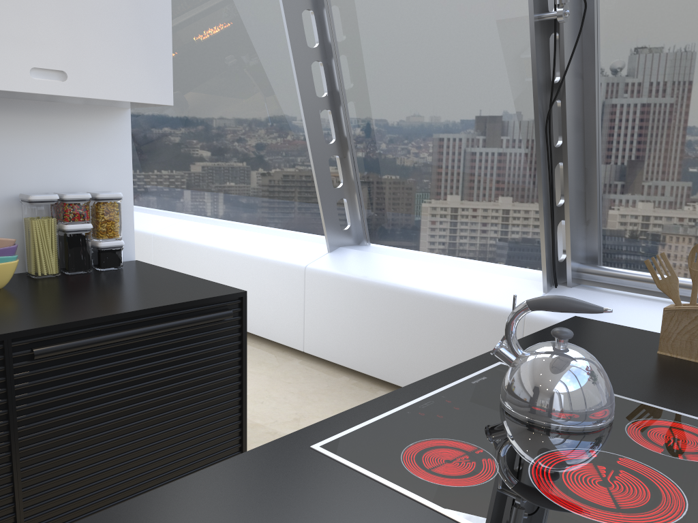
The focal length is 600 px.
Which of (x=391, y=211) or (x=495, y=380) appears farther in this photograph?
(x=391, y=211)

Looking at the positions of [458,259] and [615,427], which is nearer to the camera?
[615,427]

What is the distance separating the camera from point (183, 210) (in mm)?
5776

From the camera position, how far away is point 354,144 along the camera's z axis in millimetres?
3930

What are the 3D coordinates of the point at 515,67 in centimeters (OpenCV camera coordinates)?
(82, -96, 299)

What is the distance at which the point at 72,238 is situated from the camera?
7.69 feet

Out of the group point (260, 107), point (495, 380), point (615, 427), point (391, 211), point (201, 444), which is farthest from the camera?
point (260, 107)

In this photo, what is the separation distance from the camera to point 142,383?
193 cm

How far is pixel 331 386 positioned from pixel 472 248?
3.83 ft

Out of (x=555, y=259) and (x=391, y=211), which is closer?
(x=555, y=259)

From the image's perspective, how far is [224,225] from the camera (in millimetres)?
5080

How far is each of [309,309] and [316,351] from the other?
27cm

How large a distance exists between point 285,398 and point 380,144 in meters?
1.65

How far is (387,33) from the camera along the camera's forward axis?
11.2 ft

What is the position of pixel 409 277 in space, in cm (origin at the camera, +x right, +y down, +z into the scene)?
(35, 9, 346)

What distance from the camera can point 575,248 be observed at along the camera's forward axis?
2971 millimetres

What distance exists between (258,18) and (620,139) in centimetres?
252

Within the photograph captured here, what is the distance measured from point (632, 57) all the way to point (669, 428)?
2000 mm

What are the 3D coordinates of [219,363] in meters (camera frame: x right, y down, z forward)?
(-0.46, 0.36, 2.14)

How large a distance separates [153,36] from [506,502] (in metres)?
2.08

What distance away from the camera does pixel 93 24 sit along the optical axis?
6.93 ft

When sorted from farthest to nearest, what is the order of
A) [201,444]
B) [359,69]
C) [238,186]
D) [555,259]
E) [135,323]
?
[238,186] → [359,69] → [555,259] → [201,444] → [135,323]

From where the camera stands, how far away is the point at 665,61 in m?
2.54
